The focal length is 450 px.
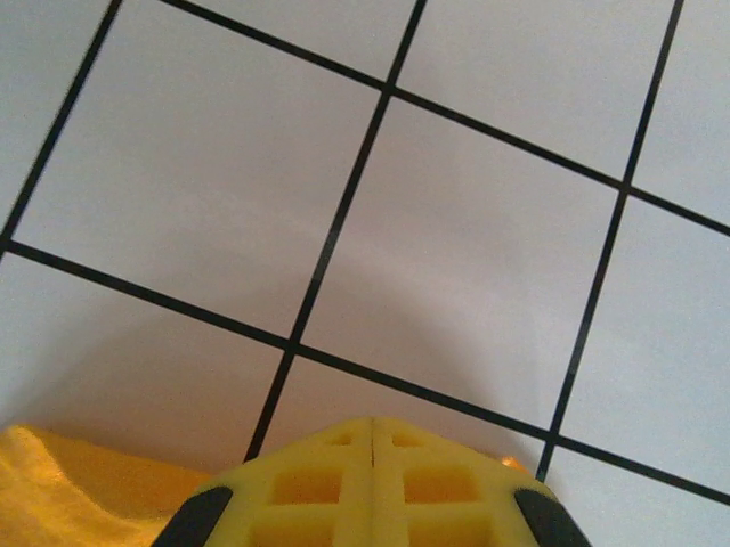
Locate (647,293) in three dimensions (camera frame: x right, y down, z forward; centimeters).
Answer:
(10.9, 0.7, 17.2)

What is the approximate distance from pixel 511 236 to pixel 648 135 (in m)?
0.073

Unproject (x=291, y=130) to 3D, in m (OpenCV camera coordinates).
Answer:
(-0.025, -0.052, 0.160)

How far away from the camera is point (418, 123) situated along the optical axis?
0.166 meters

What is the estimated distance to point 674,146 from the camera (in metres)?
0.179

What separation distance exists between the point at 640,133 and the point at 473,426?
0.132m

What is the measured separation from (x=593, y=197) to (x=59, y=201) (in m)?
0.191

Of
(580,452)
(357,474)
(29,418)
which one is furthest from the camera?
(580,452)

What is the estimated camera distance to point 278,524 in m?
0.059

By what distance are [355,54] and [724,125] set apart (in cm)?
15.3

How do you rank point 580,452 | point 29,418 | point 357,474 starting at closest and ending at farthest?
point 357,474 < point 29,418 < point 580,452

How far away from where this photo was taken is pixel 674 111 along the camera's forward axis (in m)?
0.180

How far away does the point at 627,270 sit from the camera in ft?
0.564

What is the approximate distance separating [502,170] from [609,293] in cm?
6.2

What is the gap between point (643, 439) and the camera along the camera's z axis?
6.57 inches

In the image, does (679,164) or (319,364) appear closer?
(319,364)

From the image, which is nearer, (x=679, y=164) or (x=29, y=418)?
(x=29, y=418)

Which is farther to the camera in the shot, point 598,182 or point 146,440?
point 598,182

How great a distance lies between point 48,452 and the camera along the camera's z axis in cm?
13.8

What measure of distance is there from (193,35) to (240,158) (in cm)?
4.8

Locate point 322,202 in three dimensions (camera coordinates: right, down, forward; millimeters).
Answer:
(-14, -26, 159)

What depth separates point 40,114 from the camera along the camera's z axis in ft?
0.492

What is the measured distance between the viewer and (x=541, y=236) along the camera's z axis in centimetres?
16.9
